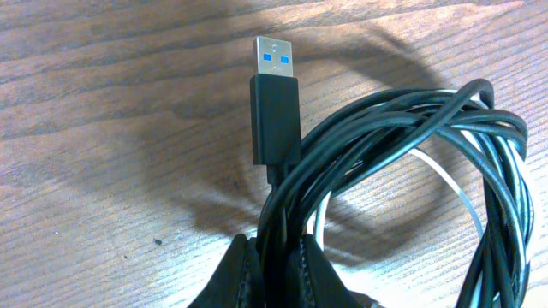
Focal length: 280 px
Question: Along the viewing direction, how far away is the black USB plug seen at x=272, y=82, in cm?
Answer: 9.5

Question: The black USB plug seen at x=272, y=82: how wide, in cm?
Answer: 1.7

